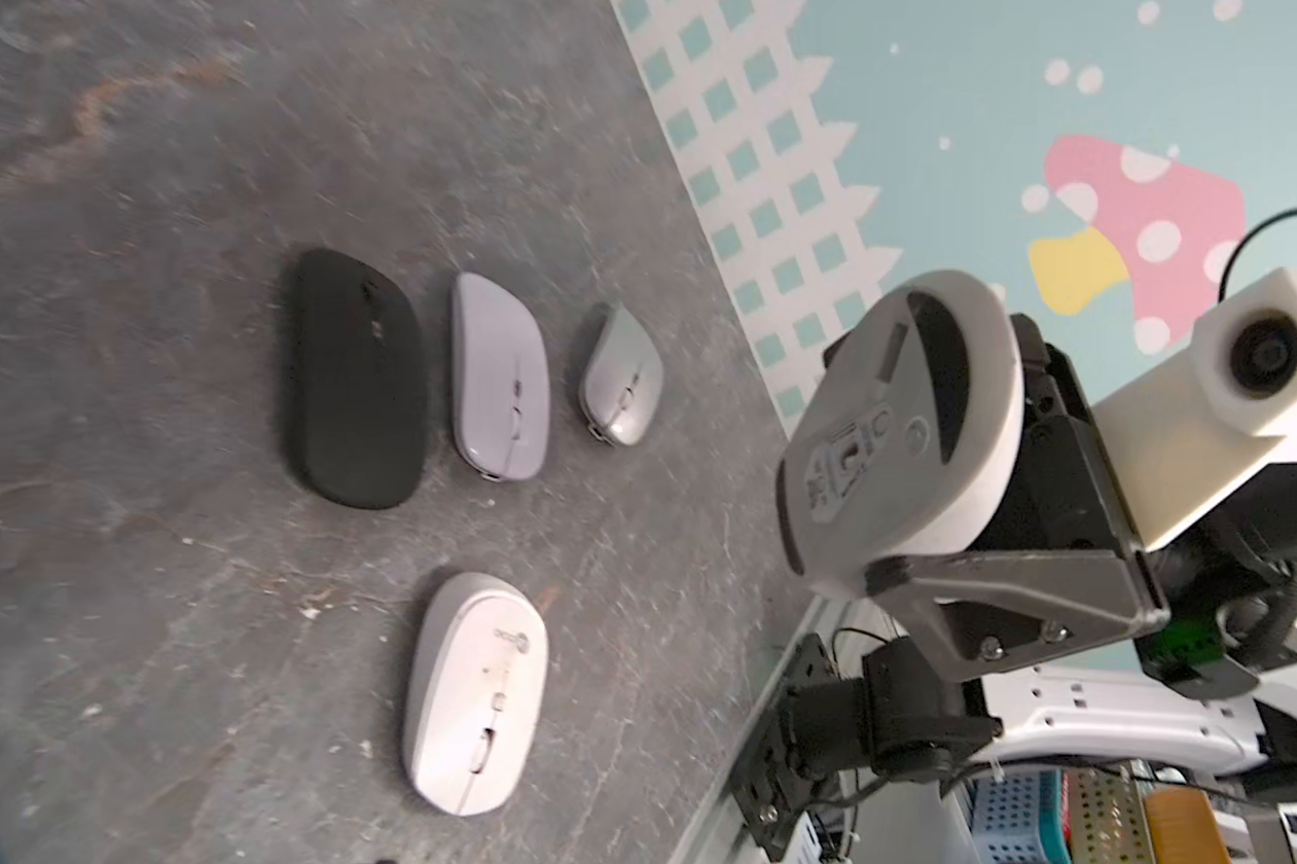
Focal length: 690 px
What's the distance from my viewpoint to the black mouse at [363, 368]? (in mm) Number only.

291

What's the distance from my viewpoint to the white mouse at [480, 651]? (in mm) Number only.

293

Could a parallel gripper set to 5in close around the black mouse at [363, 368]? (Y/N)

Y

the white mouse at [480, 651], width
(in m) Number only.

0.057

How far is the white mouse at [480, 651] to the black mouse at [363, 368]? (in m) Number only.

0.122

